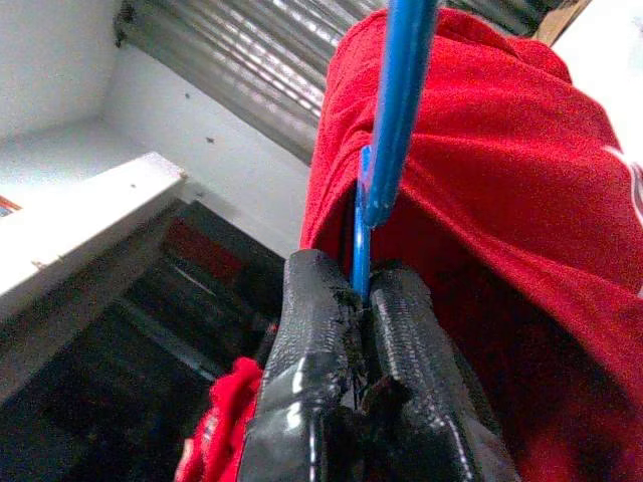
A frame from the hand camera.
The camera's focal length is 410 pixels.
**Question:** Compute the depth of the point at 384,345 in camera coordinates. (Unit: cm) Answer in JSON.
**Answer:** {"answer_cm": 6.5}

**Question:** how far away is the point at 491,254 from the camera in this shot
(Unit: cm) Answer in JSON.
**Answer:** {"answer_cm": 10.9}

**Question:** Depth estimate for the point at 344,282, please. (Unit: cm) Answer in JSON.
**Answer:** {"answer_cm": 7.7}

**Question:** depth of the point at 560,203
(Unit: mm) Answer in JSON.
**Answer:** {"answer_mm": 123}

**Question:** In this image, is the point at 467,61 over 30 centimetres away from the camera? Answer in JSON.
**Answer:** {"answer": false}

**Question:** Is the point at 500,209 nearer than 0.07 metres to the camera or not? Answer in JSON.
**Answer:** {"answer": false}

